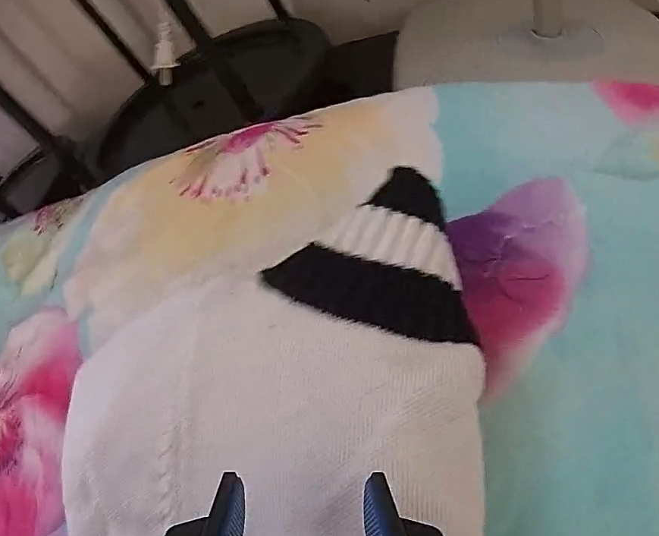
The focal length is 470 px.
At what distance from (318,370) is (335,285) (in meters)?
0.033

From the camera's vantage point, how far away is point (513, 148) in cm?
23.5

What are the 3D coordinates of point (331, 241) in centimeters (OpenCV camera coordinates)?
(0.1, -1.0, 18.0)

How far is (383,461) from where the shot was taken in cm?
13.3

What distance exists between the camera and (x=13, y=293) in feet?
1.167

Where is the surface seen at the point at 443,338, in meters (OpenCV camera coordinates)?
(0.040, 0.023, 0.158)

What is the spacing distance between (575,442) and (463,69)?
38.7 centimetres

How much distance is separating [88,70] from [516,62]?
0.698 metres

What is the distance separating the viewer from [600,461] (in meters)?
0.151

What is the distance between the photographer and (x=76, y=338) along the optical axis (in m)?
0.272

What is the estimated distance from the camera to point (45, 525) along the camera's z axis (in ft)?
0.689

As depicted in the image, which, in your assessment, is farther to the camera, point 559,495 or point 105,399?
point 105,399

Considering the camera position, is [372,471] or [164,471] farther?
[164,471]

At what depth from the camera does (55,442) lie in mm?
239

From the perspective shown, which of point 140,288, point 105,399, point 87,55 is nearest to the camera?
point 105,399

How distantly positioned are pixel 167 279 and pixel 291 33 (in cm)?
43.9

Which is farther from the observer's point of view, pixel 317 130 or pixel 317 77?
pixel 317 77

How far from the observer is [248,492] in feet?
0.464

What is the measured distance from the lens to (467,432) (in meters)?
0.146

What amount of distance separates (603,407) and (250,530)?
147mm

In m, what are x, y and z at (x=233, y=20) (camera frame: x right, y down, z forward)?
(-0.141, -0.398, 0.654)

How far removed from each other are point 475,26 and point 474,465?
1.658 feet

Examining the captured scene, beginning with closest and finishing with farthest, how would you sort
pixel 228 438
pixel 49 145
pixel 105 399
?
1. pixel 228 438
2. pixel 105 399
3. pixel 49 145
